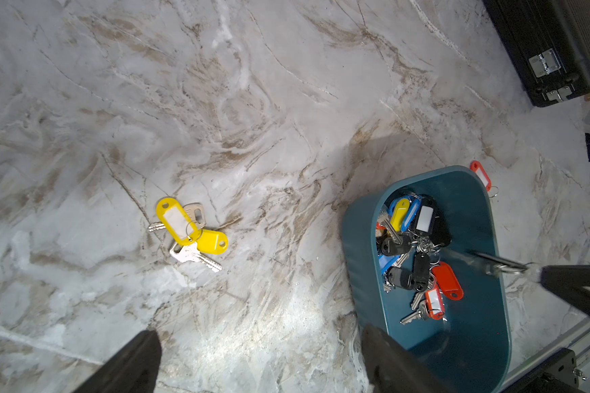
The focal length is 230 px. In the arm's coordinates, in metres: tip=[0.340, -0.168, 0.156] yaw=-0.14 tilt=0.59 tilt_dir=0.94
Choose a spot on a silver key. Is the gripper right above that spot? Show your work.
Silver key: pixel (189, 253)
Spot straight below the gripper: (219, 270)
Error right in the image ≈ -0.029 m
Error up in the image ≈ 0.018 m
Image right, in the arm's axes = (cos(yaw), sin(yaw)) = (cos(-0.14), sin(-0.14)) = (0.990, -0.140)
Image up, in the arm's axes = (-sin(yaw), cos(yaw)) = (0.140, 0.990)
Move = error right * image right + error up * image up = -0.029 * (0.990, -0.140) + 0.018 * (0.140, 0.990) = (-0.026, 0.022) m
Target = tip + move = (0.340, -0.168) + (-0.026, 0.022) = (0.314, -0.146) m
Distance to move = sqrt((-0.026)^2 + 0.022^2) = 0.034 m
Lined up (within 0.02 m)? 0.034 >= 0.02, so no
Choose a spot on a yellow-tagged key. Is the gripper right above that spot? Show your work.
Yellow-tagged key: pixel (182, 229)
Spot straight below the gripper: (219, 270)
Error right in the image ≈ -0.036 m
Error up in the image ≈ 0.040 m
Image right, in the arm's axes = (cos(yaw), sin(yaw)) = (cos(-0.14), sin(-0.14)) = (0.990, -0.140)
Image up, in the arm's axes = (-sin(yaw), cos(yaw)) = (0.140, 0.990)
Move = error right * image right + error up * image up = -0.036 * (0.990, -0.140) + 0.040 * (0.140, 0.990) = (-0.030, 0.045) m
Target = tip + move = (0.340, -0.168) + (-0.030, 0.045) = (0.310, -0.123) m
Distance to move = sqrt((-0.030)^2 + 0.045^2) = 0.054 m
Lined up (within 0.02 m)? 0.054 >= 0.02, so no
